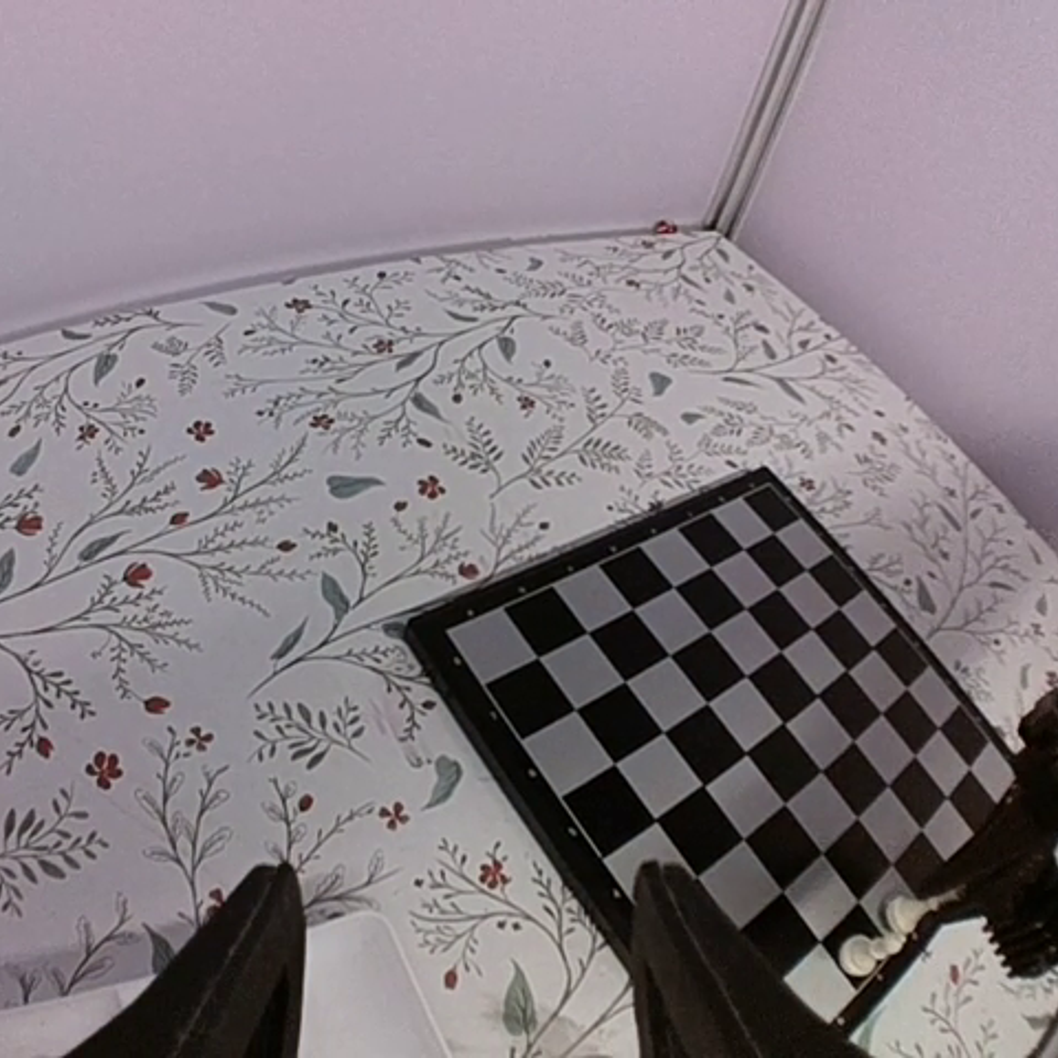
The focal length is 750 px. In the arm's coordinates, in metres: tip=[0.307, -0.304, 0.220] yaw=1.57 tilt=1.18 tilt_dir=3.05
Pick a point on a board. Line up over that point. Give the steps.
Board: pixel (688, 688)
Where the gripper would land: (354, 1004)
Error right in the picture ≈ 0.153 m
Error up in the picture ≈ 0.150 m
Picture right, in the arm's axes = (cos(yaw), sin(yaw)) = (cos(1.57), sin(1.57)) = (0.001, 1.000)
Picture up, in the arm's axes = (-sin(yaw), cos(yaw)) = (-1.000, 0.001)
Move = error right × picture right + error up × picture up = 0.153 × (0.001, 1.000) + 0.150 × (-1.000, 0.001) = (-0.150, 0.153) m
New position = tip + move = (0.307, -0.304) + (-0.150, 0.153) = (0.157, -0.151) m
Distance to move = √((-0.150)² + 0.153²) = 0.214 m
Lined up already (within 0.02 m)? 0.214 ≥ 0.02, so no
